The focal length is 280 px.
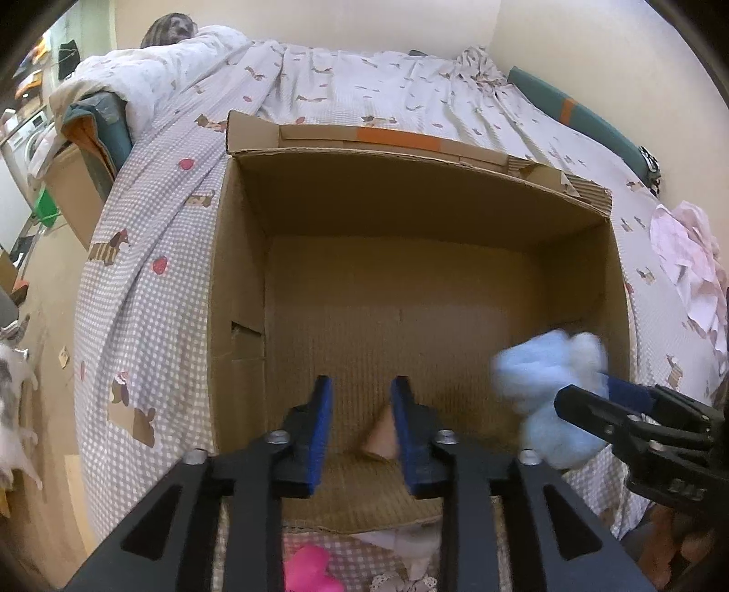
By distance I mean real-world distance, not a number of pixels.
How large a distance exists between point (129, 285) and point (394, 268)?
27.4cm

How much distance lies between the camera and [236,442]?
0.119m

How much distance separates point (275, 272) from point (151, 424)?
166mm

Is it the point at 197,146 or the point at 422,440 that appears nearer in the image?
the point at 422,440

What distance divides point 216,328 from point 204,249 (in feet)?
0.691

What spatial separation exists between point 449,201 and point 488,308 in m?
0.112

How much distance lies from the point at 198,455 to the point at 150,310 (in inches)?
8.92

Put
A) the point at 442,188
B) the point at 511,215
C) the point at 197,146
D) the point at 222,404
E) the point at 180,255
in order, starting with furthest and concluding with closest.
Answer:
1. the point at 197,146
2. the point at 180,255
3. the point at 511,215
4. the point at 442,188
5. the point at 222,404

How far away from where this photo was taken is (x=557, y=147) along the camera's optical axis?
24.42 inches

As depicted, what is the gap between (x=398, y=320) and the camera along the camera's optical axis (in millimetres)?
223

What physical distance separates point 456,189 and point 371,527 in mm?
193

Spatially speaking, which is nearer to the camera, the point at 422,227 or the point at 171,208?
the point at 422,227

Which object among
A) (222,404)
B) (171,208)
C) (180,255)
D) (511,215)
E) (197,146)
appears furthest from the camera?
(197,146)

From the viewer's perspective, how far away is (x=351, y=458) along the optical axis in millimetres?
190

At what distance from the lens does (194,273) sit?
253mm

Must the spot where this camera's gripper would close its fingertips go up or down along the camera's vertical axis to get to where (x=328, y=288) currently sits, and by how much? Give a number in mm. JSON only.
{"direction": "up", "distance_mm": 51}

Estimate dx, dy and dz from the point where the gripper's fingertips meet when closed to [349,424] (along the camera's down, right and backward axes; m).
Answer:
(0.051, -0.009, -0.069)

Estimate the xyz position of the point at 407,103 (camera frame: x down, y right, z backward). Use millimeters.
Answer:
(-555, 122, -597)

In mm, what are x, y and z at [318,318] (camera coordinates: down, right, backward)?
(6, -33, -214)

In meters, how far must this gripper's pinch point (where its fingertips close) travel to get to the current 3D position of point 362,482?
0.076

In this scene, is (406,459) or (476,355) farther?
(476,355)

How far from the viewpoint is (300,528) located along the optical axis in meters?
0.101

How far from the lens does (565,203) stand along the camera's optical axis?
6.06 inches

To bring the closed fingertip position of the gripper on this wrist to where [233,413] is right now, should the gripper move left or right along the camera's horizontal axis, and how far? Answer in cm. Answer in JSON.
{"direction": "left", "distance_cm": 6.2}

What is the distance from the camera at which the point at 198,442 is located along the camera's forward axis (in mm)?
172

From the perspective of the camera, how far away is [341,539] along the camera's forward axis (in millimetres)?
149

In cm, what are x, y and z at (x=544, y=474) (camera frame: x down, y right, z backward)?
(4.5, 5.0, -5.5)
